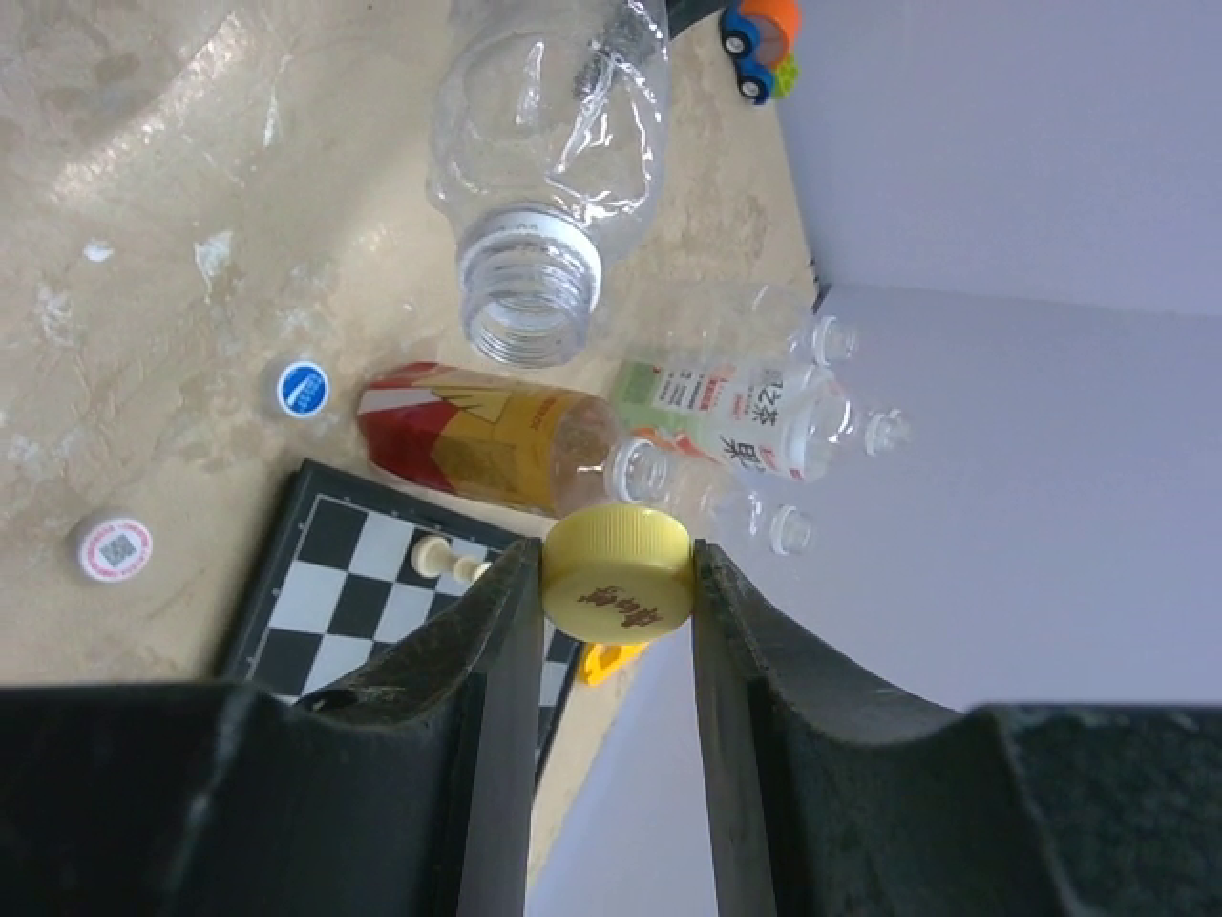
(1) Any idea how wide the yellow cap at column 617, row 581 is? Give it in cm. Return JSON.
Solution: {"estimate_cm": 2.7}
(2) Give me the depth of the white cap at column 111, row 543. Give it in cm. Return JSON.
Solution: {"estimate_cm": 32.0}
(3) i need the depth for the chessboard at column 337, row 593
Give it in cm. Return JSON.
Solution: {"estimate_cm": 41.1}
(4) For this image, determine the depth of the yellow cap at column 617, row 581. Give it in cm. Return JSON.
Solution: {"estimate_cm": 13.4}
